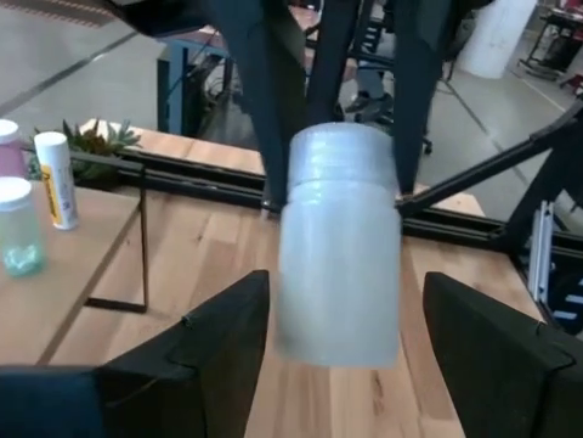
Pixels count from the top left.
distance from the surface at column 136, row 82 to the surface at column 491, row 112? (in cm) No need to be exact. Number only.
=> 335
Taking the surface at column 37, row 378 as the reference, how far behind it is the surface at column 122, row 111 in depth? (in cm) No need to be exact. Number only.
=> 260
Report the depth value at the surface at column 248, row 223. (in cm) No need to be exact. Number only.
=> 59
